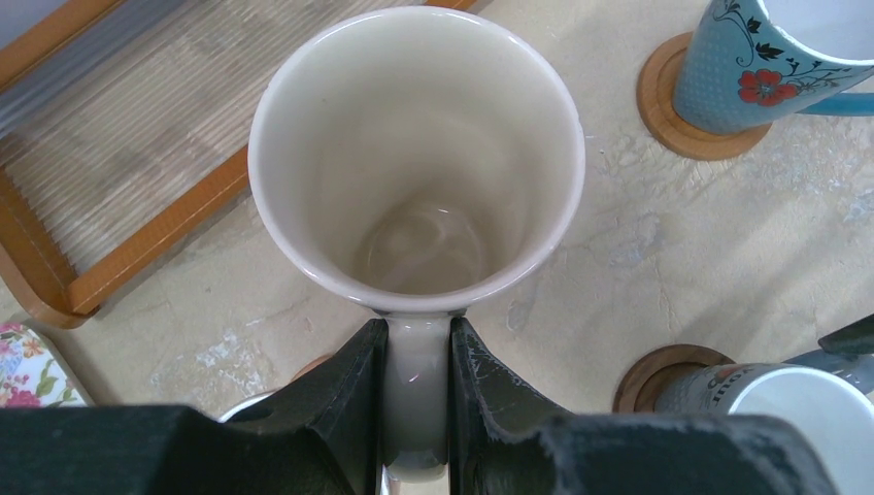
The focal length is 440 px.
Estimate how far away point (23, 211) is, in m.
0.29
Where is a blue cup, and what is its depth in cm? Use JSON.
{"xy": [760, 74], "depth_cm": 20.6}
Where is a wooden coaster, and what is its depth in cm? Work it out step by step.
Pixel: (672, 361)
Edges: (613, 405), (708, 347)
Size in pixels = √((708 - 613)² + (405 - 347)²) = 111 px
Real size ≈ 6.8 cm
Distance = focal length × real size / size in pixels = 440 × 6.8 / 111 = 27.0 cm
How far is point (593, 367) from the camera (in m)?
0.27
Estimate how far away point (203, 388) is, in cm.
28.2
